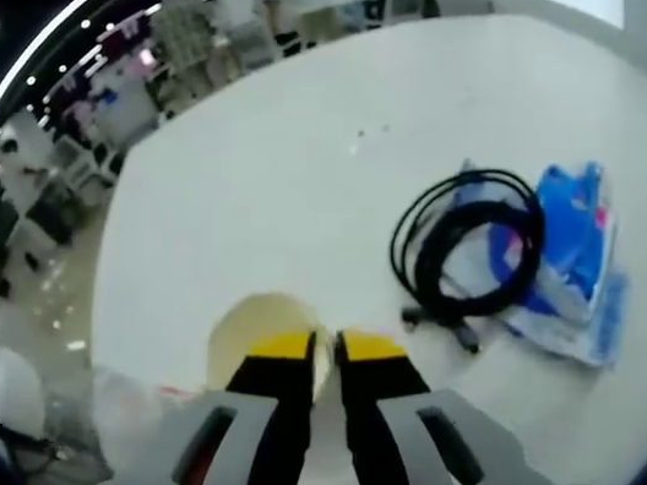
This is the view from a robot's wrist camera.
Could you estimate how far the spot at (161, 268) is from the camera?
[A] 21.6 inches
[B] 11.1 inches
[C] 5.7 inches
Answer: [B]
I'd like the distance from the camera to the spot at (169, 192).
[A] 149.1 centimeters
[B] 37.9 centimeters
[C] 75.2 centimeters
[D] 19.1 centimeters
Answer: [B]
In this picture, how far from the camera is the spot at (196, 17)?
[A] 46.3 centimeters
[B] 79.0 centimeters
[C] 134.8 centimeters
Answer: [C]
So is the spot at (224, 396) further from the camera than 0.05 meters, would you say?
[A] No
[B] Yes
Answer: [B]
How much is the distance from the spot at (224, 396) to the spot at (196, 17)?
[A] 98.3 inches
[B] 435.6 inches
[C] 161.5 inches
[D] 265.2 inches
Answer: [A]
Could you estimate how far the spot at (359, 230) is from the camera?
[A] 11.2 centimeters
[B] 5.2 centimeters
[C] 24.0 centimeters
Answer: [C]
